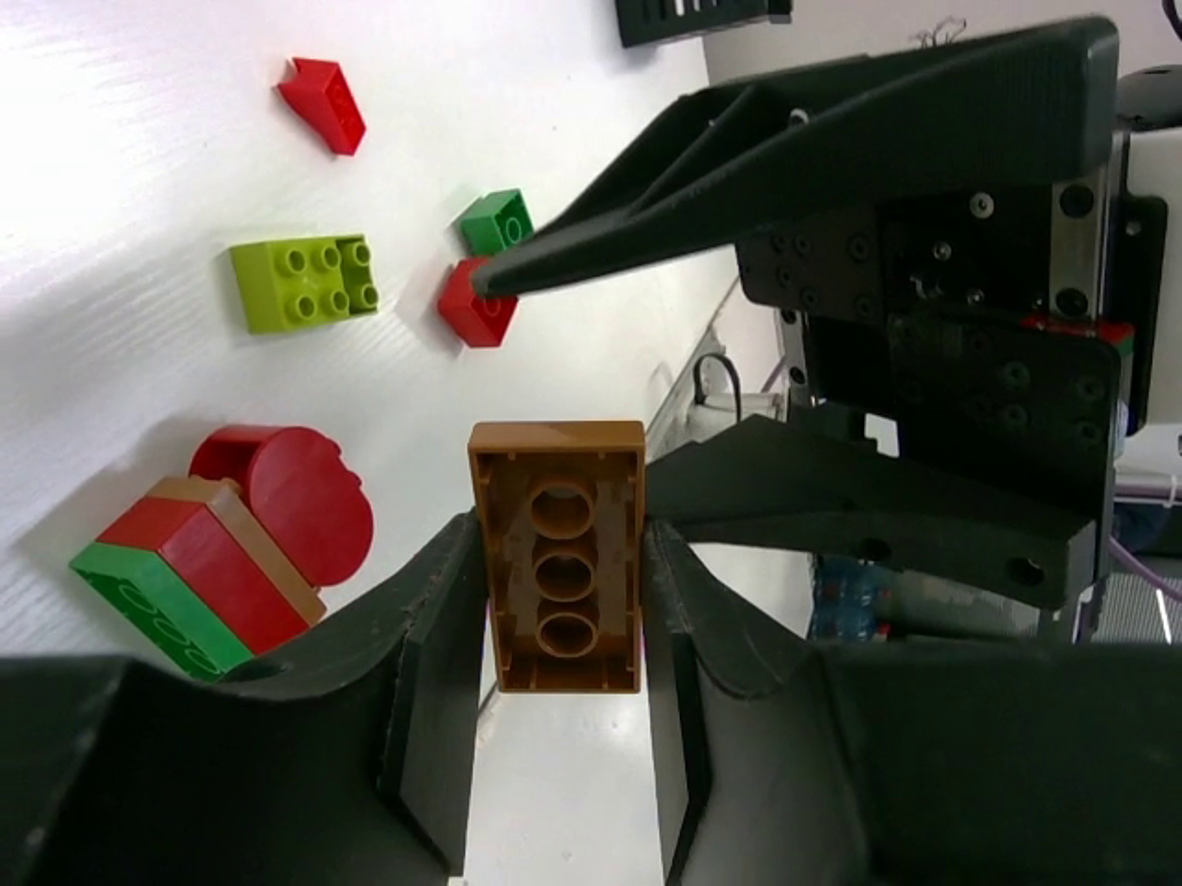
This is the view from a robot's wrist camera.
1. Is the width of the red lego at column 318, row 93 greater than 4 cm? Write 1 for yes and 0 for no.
0
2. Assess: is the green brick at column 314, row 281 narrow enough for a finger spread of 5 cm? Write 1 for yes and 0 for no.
1
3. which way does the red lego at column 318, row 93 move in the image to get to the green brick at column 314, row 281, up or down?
down
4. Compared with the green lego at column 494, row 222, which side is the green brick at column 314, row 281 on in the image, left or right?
left
